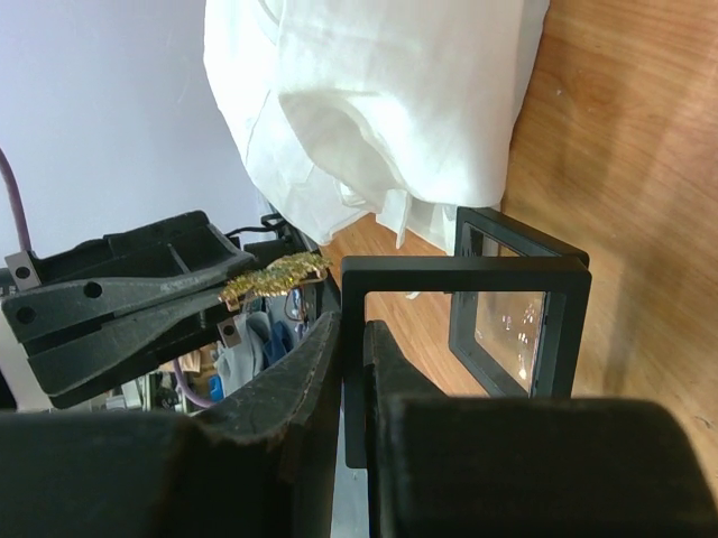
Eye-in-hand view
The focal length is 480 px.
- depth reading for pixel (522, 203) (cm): 19
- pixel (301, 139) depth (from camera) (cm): 17
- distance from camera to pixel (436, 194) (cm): 16
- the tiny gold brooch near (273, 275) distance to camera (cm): 19
